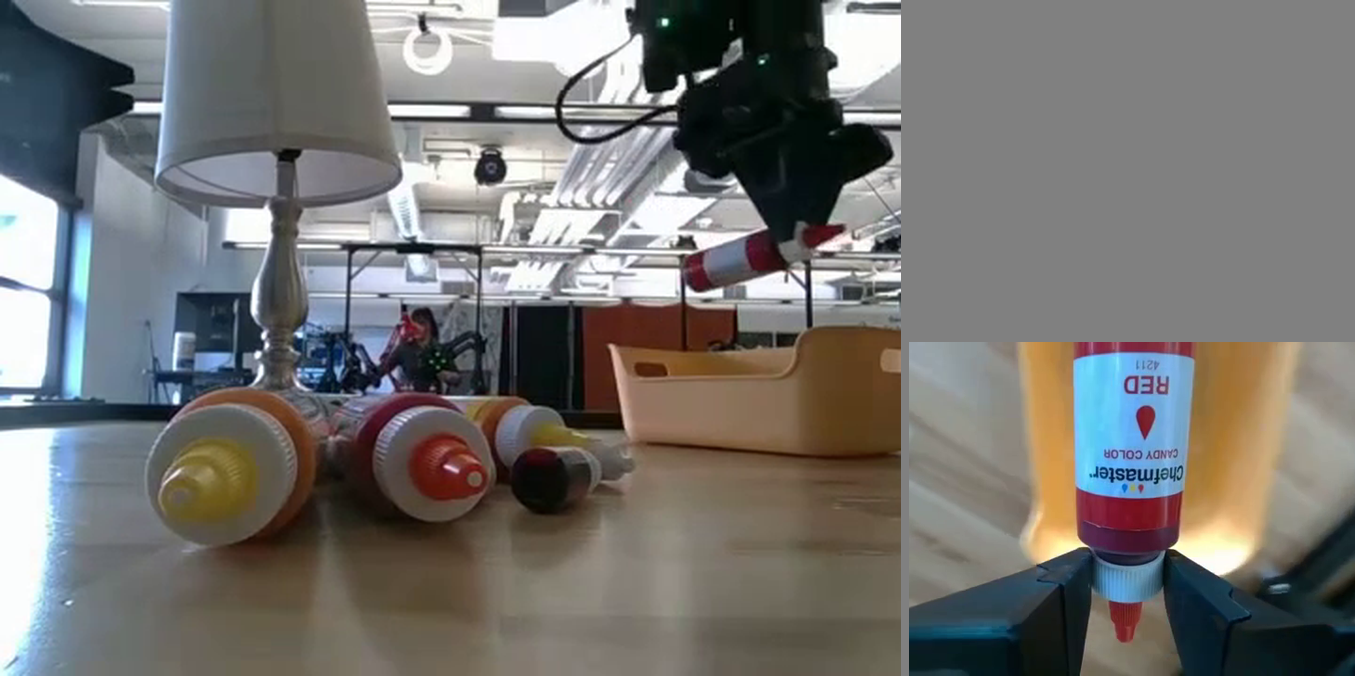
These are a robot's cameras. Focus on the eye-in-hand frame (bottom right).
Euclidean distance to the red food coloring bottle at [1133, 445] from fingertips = 2 in
